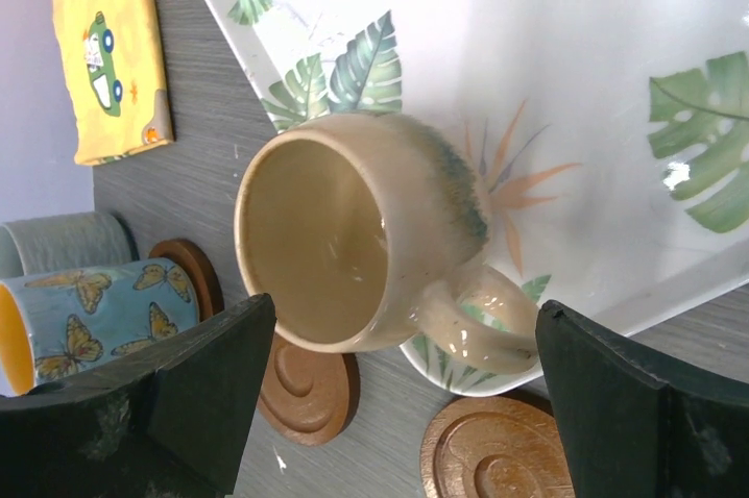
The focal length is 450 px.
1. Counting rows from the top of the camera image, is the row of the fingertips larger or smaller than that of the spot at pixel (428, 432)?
The row number is smaller for the fingertips.
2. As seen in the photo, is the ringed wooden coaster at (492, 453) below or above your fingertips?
The ringed wooden coaster at (492, 453) appears below the fingertips in the photo.
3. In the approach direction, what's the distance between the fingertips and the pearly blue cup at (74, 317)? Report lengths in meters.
Looks like 0.079 m.
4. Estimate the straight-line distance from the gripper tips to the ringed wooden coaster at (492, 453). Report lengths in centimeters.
It's 13.1 cm.
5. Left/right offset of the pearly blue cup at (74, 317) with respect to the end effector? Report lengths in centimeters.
That's 22.3 cm left.
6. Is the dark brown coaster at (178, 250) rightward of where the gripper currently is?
no
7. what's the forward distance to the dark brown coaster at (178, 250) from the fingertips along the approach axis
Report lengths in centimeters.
It's 16.4 cm.
